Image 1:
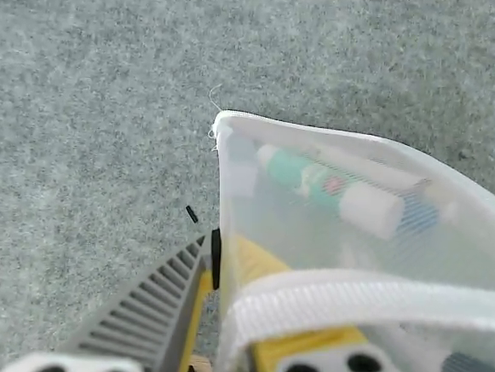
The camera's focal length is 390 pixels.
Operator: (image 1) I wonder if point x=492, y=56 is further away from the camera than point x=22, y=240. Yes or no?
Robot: yes
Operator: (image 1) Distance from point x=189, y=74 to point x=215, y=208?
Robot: About 9 centimeters.
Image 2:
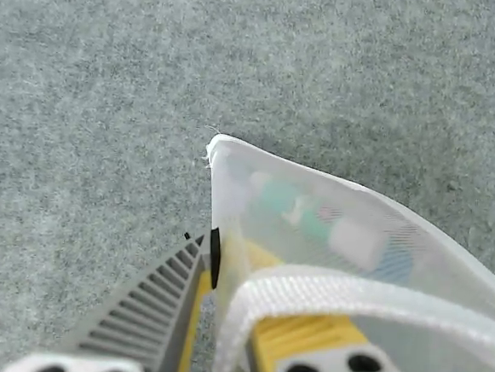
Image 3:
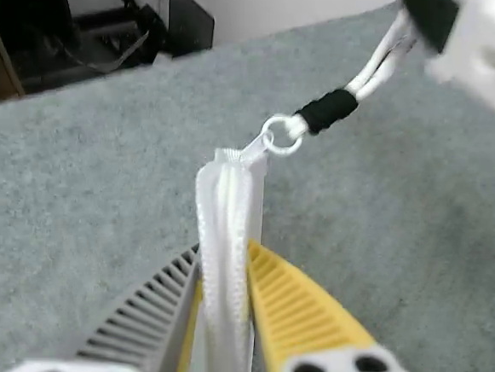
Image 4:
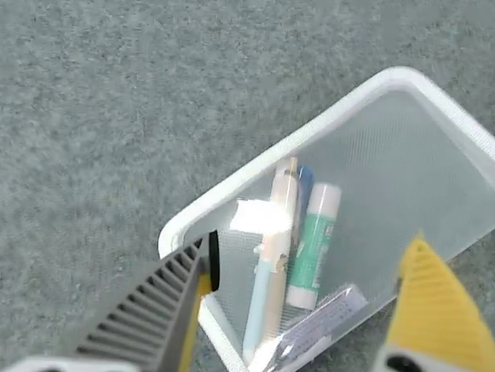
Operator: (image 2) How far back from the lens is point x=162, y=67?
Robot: Close to 27 centimeters.
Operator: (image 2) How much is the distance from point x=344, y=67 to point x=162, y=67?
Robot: roughly 13 centimeters
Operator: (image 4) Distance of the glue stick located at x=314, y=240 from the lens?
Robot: 27 centimeters from the camera.
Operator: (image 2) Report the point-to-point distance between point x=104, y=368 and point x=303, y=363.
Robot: Just about 4 centimeters.
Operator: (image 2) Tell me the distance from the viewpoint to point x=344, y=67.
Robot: 29 centimeters, roughly.
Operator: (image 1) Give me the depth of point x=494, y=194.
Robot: 30 centimeters from the camera.
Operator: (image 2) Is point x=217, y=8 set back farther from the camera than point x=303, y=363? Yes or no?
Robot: yes
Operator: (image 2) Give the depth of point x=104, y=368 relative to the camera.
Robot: It's about 7 centimeters away.
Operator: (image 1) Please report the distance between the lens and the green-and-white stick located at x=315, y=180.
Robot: Roughly 25 centimeters.
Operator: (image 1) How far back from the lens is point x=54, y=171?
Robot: 25 centimeters or so.
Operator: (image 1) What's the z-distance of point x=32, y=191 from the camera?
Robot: It's roughly 25 centimeters from the lens.
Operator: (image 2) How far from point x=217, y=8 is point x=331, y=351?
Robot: That's roughly 25 centimeters.
